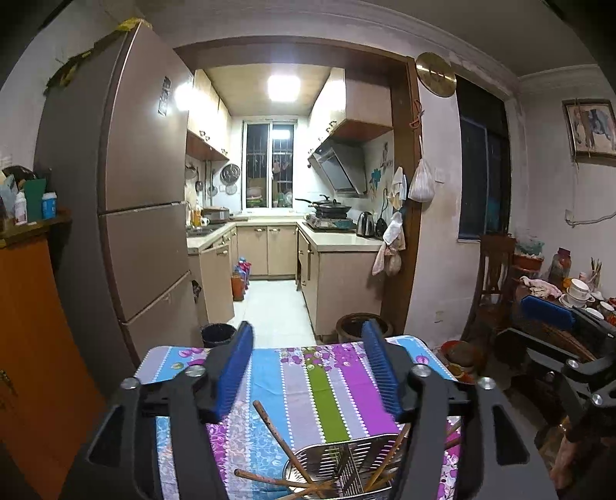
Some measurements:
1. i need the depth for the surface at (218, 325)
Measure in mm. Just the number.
1552
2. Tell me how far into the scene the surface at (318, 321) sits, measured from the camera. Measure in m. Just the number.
1.744
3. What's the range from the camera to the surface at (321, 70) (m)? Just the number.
1.632
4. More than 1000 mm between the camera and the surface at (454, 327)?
Yes
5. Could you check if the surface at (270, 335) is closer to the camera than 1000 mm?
No
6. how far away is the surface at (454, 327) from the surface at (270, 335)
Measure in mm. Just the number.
1536
